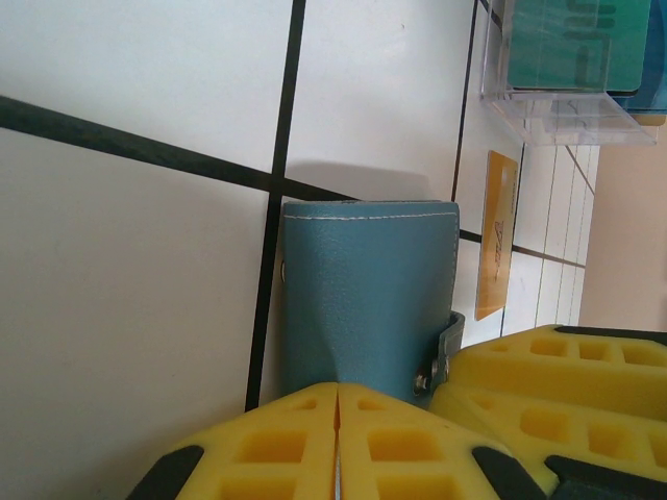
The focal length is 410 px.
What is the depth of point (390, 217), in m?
0.102
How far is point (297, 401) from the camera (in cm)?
8.1
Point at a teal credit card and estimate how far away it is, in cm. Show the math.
Pixel: (570, 44)
Endpoints: (511, 41), (644, 46)
Apparent span = √((644 − 511)² + (46 − 41)²) = 133 px
Real span ≈ 5.4 cm
Distance from the camera = focal length × real span / apparent span = 410 × 5.4 / 133 = 16.6 cm
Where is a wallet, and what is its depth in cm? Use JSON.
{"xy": [369, 268], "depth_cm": 9.8}
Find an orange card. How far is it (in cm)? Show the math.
Pixel: (503, 169)
Endpoints: (490, 314), (504, 156)
Apparent span = √((504 − 490)² + (314 − 156)²) = 159 px
Real span ≈ 8.6 cm
Distance from the camera = focal length × real span / apparent span = 410 × 8.6 / 159 = 22.2 cm
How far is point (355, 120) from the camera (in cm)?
11.2
